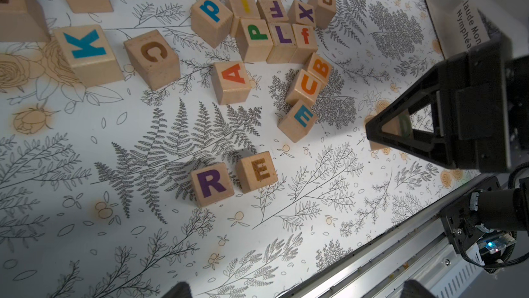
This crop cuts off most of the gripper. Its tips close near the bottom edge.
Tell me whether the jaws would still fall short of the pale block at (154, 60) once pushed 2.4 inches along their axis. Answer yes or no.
Yes.
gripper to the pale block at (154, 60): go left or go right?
Left.
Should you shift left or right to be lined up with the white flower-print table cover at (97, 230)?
Left.
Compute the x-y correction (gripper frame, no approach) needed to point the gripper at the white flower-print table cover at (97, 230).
Left: 6.1 inches / down: 1.2 inches.
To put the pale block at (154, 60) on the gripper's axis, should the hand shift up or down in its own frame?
Up.
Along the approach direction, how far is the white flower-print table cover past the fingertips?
Approx. 2.7 inches.
